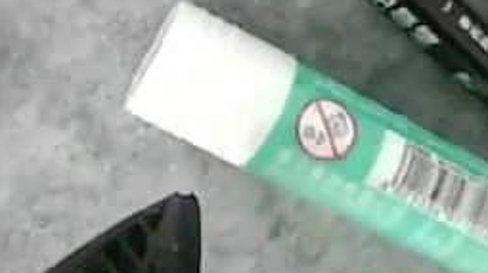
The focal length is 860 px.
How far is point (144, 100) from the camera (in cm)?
13.6
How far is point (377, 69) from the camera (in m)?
0.15
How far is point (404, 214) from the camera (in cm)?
14.3
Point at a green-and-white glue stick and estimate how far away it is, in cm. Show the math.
Location: (213, 84)
Endpoints: (325, 206), (377, 103)
Size in pixels = √((377 - 325)² + (206 - 103)²) = 115 px
True size ≈ 1.9 cm
Depth = focal length · true size / size in pixels = 860 · 1.9 / 115 = 14.2 cm
